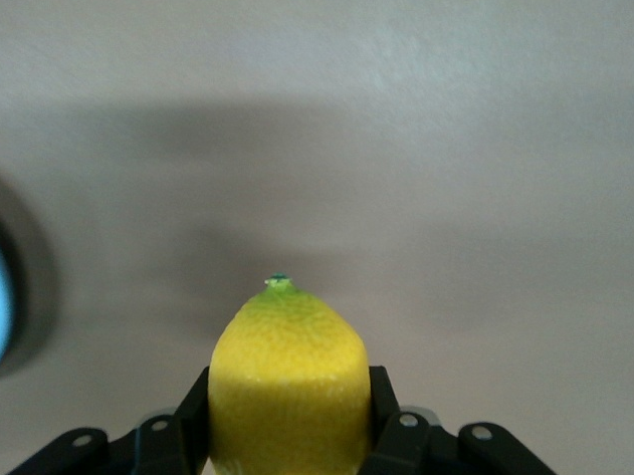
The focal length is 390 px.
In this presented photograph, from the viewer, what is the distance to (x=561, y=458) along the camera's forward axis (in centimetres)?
32.8

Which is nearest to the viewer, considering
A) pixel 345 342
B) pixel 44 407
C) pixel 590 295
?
pixel 345 342

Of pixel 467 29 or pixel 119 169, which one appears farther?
pixel 119 169

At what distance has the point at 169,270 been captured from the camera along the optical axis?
10.60 inches

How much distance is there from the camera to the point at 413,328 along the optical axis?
0.935ft

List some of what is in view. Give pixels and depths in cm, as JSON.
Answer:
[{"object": "lemon", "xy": [289, 368], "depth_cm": 11.9}]

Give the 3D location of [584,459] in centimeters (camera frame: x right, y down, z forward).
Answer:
(23.0, 19.1, 32.9)

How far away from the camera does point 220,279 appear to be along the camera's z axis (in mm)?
272

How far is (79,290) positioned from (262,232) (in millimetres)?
139

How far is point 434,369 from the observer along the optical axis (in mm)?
297

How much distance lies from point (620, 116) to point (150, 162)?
0.293m

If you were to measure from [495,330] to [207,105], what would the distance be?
25.3 centimetres

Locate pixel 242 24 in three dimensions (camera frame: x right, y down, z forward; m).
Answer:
(-0.042, -0.121, 0.220)

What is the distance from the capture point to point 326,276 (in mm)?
271

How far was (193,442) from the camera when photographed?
119 millimetres

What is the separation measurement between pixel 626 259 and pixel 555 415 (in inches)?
5.50

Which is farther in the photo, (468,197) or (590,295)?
(590,295)

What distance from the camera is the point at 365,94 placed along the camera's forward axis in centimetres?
23.2
